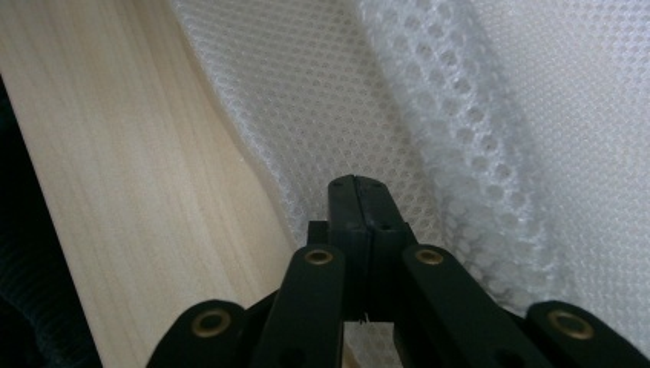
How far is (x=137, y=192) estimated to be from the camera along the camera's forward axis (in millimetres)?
112

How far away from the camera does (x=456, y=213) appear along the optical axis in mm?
99

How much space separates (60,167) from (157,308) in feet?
0.193

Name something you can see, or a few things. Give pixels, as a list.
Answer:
- mesh (537,115)

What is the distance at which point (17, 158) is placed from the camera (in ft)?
0.394

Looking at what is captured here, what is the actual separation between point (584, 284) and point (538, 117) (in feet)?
0.195

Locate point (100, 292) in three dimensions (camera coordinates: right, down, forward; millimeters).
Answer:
(-71, 35, 105)

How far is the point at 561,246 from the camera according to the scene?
110mm

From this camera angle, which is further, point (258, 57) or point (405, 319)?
point (258, 57)

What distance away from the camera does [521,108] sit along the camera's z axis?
0.123 meters

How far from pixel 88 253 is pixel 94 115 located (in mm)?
48

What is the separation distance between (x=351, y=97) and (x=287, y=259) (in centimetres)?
6.0

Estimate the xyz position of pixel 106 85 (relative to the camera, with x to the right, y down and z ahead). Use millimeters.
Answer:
(-79, -36, 120)

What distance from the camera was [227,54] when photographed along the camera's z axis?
12.2cm

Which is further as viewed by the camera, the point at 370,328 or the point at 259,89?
the point at 259,89

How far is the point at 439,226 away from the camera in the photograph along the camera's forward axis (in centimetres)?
10.3

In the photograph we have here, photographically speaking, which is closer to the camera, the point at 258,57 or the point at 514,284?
the point at 514,284

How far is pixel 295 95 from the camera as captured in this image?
0.119 metres
